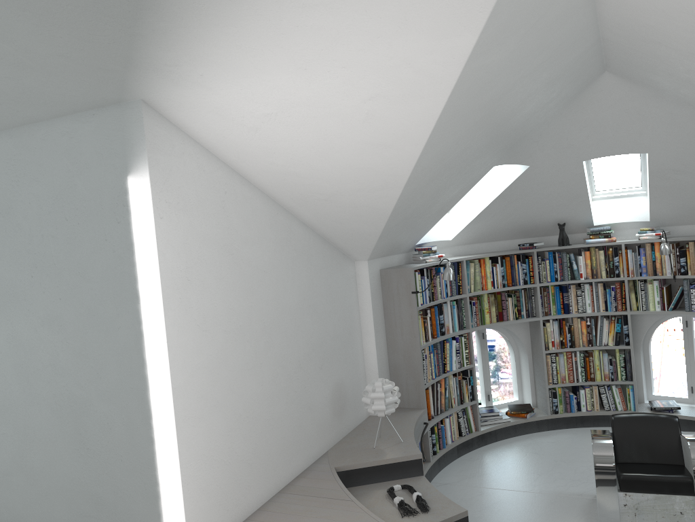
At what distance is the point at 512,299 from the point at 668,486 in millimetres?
2659

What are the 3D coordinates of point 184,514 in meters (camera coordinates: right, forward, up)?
(-0.91, 3.37, -1.52)

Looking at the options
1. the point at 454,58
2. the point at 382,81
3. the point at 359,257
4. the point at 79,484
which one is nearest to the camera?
the point at 454,58

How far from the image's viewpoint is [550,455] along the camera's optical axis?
6.11 meters

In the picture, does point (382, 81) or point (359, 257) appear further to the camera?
point (359, 257)

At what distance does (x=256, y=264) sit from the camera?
4.20m

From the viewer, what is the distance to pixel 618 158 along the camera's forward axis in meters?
18.4

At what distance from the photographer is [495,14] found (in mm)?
2521

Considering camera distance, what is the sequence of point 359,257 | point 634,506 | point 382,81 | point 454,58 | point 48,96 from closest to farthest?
point 454,58, point 382,81, point 48,96, point 634,506, point 359,257

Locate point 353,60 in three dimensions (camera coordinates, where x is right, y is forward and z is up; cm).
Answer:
(3, 284, 86)

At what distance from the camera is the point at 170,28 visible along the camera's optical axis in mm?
2735

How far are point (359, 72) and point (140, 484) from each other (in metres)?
2.62

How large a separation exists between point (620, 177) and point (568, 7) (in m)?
17.1

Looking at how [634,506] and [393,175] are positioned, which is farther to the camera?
[634,506]

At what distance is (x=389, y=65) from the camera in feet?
9.38

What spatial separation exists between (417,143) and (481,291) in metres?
3.44

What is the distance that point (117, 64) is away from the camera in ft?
9.94

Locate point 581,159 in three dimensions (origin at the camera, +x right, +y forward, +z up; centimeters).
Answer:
(228, 586, 81)

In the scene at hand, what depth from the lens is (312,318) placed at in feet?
16.0

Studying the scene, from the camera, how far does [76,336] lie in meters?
3.64

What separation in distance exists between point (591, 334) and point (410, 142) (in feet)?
14.2

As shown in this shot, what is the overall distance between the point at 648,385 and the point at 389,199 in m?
4.62
